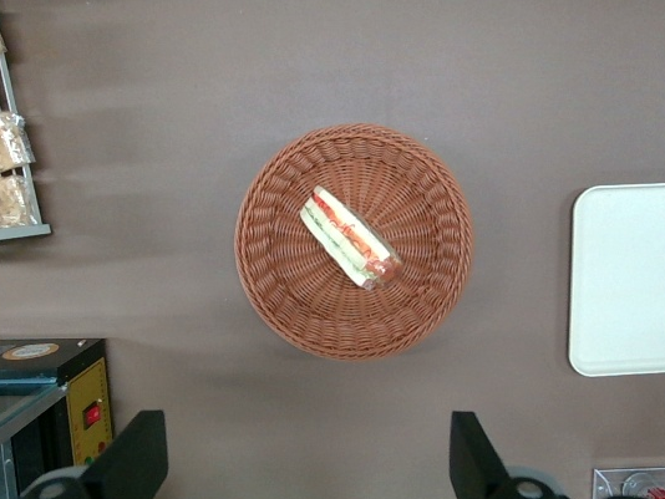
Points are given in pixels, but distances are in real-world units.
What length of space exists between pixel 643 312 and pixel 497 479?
643 mm

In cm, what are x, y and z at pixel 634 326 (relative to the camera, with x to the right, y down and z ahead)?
(40.4, 10.3, 62.7)

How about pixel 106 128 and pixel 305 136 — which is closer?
pixel 305 136

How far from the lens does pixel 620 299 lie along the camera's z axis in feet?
2.043

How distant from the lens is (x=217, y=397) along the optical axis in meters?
0.653

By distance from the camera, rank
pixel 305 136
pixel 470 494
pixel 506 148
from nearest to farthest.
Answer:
pixel 470 494
pixel 305 136
pixel 506 148

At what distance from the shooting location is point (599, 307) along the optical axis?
24.61 inches

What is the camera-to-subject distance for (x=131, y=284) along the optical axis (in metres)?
0.635

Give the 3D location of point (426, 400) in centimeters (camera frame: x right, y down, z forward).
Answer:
(12.8, 20.6, 64.8)

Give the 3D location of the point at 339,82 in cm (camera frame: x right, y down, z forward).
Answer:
(0.9, -20.5, 59.9)

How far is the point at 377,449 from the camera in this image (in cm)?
65.6

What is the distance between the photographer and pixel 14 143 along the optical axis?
569mm

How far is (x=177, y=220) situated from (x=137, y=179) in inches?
2.75

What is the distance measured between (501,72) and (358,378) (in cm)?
43.2

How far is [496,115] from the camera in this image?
60.1cm

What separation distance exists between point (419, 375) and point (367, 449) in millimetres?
127

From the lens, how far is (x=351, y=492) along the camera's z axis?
663mm

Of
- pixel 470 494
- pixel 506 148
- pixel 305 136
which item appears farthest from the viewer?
pixel 506 148

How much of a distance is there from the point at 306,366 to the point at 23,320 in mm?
377

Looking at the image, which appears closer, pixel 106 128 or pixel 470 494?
pixel 470 494

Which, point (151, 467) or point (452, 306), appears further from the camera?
point (452, 306)

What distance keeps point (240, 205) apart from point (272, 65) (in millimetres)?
175

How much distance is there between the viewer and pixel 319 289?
2.027ft
